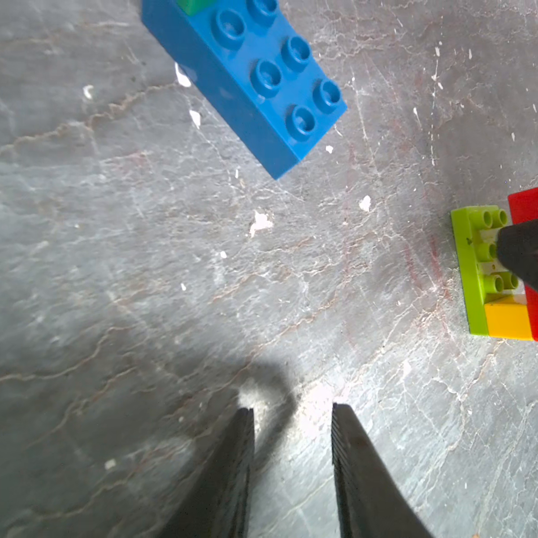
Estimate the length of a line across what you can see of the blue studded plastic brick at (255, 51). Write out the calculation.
Real span ≈ 3.6 cm
Edges: (204, 95), (288, 24)
Apparent span = √((288 − 204)² + (95 − 24)²) = 110 px
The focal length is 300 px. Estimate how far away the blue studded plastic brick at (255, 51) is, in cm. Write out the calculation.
Distance = focal length × real span ÷ apparent span = 300 × 3.6 ÷ 110 = 9.8 cm
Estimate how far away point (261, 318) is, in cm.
10.4
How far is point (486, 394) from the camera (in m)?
0.16
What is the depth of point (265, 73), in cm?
9.4
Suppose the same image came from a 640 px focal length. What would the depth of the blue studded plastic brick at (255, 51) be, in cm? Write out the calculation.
Distance = focal length × real span ÷ apparent span = 640 × 3.6 ÷ 110 = 20.9 cm
